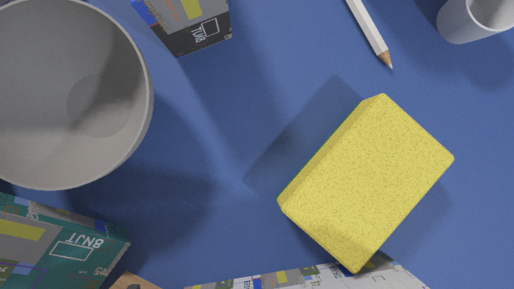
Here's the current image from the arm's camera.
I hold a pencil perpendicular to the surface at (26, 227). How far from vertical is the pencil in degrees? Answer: 39
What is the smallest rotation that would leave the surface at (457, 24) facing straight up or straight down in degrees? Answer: 84
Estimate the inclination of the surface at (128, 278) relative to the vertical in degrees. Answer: 0
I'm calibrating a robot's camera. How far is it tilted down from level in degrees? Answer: 88
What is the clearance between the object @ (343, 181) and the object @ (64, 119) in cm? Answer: 10.3
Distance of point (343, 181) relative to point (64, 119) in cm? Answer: 21.8
